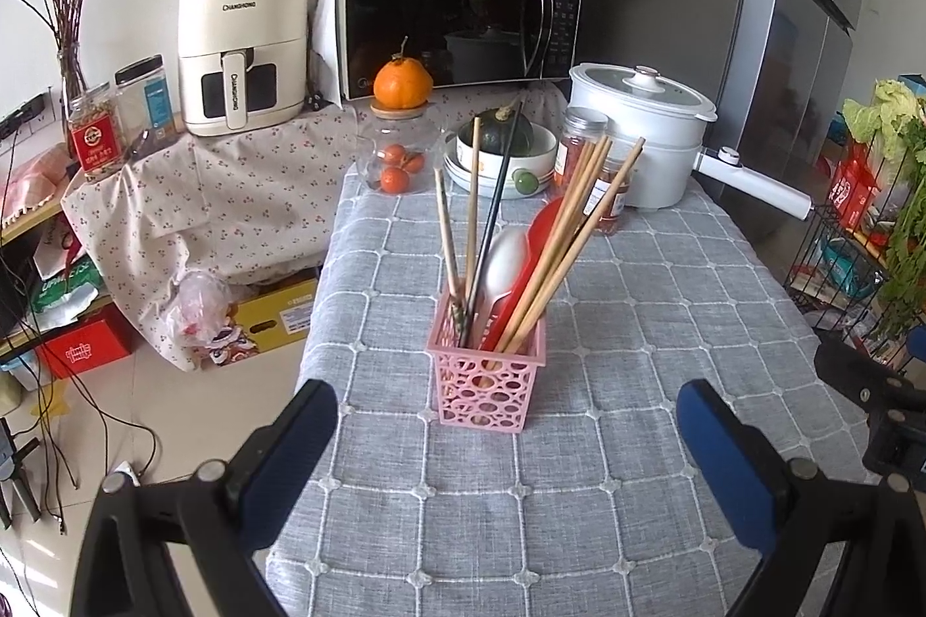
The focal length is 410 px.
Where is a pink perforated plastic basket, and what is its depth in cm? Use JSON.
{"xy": [484, 391], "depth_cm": 27.8}
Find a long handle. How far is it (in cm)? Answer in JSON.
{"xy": [235, 106], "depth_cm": 45.0}
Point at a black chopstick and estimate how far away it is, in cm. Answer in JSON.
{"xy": [465, 334], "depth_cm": 29.6}
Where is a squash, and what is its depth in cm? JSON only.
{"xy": [404, 85], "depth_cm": 47.3}
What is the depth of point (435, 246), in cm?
48.5
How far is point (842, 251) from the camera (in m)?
0.47
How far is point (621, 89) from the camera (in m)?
0.52
